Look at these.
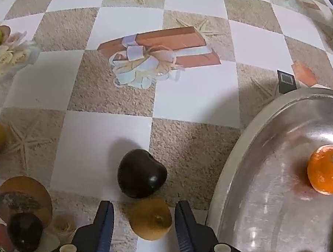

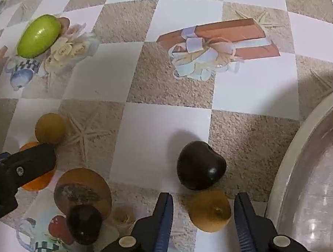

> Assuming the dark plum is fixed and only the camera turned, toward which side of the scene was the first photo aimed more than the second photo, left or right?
Right
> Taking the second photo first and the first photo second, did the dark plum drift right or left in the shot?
Left
